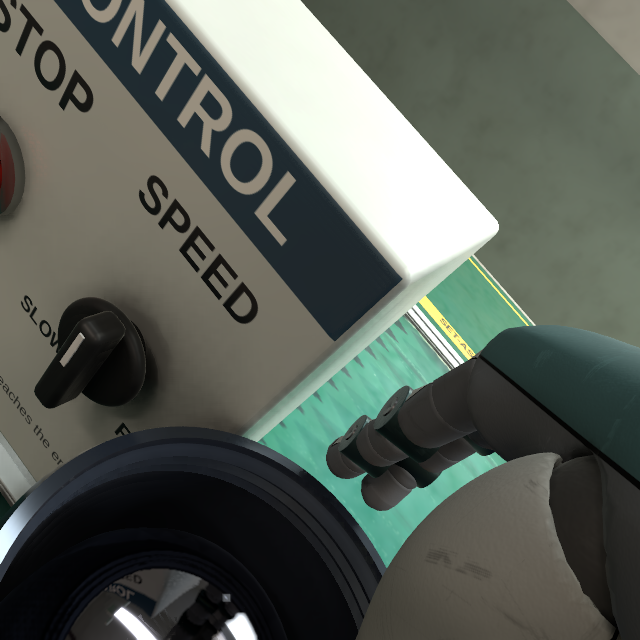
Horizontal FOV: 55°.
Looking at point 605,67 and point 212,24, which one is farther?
point 605,67

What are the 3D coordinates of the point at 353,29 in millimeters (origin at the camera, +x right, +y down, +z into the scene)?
(151, -1306, 2755)

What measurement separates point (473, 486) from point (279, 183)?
0.105 m

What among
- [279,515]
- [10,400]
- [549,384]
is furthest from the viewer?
[10,400]

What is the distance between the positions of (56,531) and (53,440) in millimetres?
48

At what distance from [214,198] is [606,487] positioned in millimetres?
136

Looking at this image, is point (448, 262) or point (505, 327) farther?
point (505, 327)

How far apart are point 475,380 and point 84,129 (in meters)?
0.149

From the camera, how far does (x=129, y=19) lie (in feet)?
0.580

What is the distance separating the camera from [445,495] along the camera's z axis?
2.041ft

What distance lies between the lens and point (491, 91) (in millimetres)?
2540

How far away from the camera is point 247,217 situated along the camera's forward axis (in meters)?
0.175

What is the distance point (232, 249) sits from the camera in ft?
0.593

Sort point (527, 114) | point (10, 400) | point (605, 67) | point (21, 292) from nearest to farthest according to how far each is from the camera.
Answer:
point (21, 292)
point (10, 400)
point (605, 67)
point (527, 114)

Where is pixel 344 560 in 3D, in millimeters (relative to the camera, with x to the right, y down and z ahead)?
(8, 80, 204)

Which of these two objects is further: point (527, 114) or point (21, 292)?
point (527, 114)

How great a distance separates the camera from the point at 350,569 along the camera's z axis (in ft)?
0.665

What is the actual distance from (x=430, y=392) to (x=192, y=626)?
91 mm

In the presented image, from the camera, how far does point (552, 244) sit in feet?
8.470

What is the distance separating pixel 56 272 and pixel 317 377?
10.2 centimetres

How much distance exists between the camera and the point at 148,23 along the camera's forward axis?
174 millimetres

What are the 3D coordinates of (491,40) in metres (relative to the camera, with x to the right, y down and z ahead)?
(0.697, -1.135, 2.488)

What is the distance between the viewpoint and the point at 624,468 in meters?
0.072
